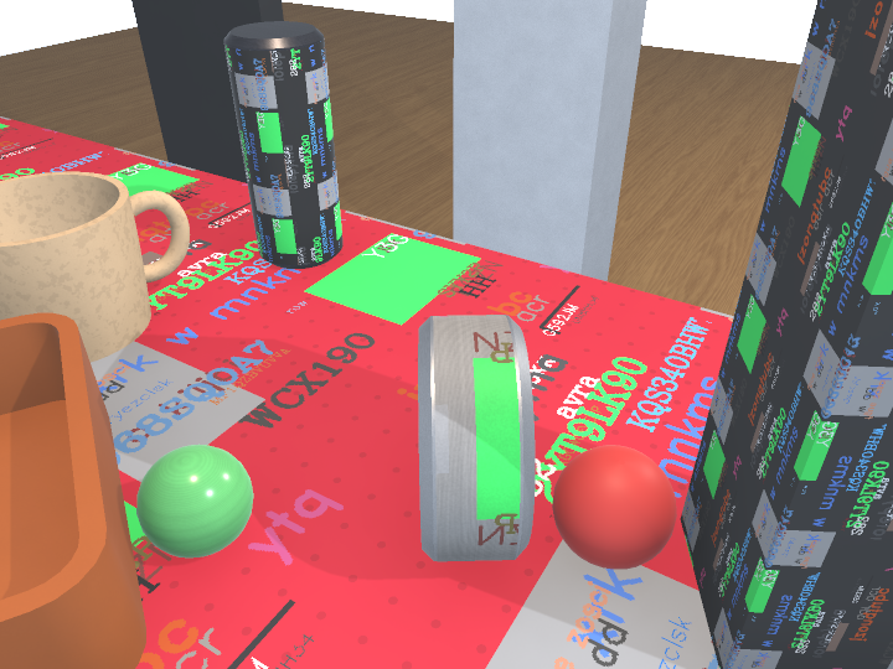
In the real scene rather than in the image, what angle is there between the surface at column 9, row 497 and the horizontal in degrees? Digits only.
0
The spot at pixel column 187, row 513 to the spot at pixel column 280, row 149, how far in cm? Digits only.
22
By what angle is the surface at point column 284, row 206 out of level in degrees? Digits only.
90
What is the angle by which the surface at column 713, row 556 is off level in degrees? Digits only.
90
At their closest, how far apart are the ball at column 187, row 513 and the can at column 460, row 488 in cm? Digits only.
6
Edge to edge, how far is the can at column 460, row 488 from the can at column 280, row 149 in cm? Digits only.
17
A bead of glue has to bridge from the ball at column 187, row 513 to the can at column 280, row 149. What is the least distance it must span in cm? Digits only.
18
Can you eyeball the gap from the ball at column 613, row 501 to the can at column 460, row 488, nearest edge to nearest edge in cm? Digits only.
1
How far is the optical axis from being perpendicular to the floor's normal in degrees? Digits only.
34
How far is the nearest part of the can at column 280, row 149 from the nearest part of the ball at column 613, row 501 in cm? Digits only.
23
